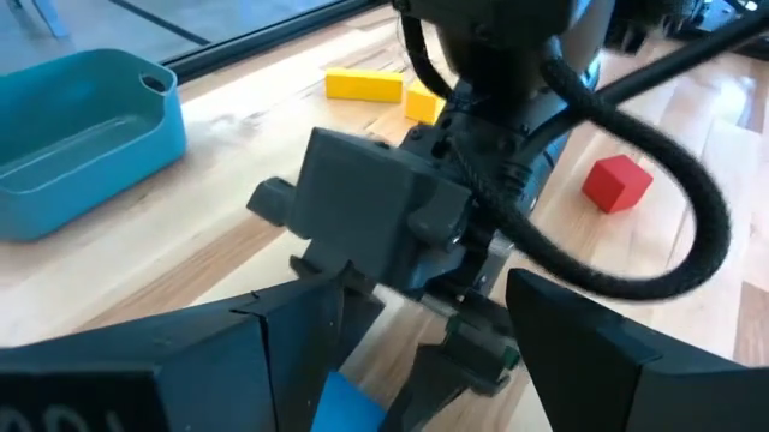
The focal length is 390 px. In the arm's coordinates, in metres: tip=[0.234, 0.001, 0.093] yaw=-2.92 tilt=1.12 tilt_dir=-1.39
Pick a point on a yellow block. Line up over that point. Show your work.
Yellow block: pixel (375, 85)
Where the gripper would land: (387, 417)
Offset right in the image ≈ -0.015 m
Offset up in the image ≈ 0.293 m
Image right, in the arm's axes = (cos(yaw), sin(yaw)) = (cos(-2.92), sin(-2.92)) = (-0.976, -0.220)
Image up, in the arm's axes = (-sin(yaw), cos(yaw)) = (0.220, -0.976)
Move = offset right × image right + offset up × image up = -0.015 × (-0.976, -0.220) + 0.293 × (0.220, -0.976) = (0.079, -0.283) m
New position = tip + move = (0.234, 0.001) + (0.079, -0.283) = (0.313, -0.282) m
Distance to move = √(0.079² + (-0.283)²) = 0.294 m
Lined up already (within 0.02 m)? 0.294 ≥ 0.02, so no
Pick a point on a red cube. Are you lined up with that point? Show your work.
Red cube: pixel (618, 181)
Where the gripper would land: (387, 417)
Offset right in the image ≈ 0.165 m
Offset up in the image ≈ 0.154 m
Image right, in the arm's axes = (cos(yaw), sin(yaw)) = (cos(-2.92), sin(-2.92)) = (-0.976, -0.220)
Image up, in the arm's axes = (-sin(yaw), cos(yaw)) = (0.220, -0.976)
Move = offset right × image right + offset up × image up = 0.165 × (-0.976, -0.220) + 0.154 × (0.220, -0.976) = (-0.127, -0.187) m
New position = tip + move = (0.234, 0.001) + (-0.127, -0.187) = (0.107, -0.186) m
Distance to move = √((-0.127)² + (-0.187)²) = 0.226 m
Lined up (within 0.02 m)? 0.226 ≥ 0.02, so no
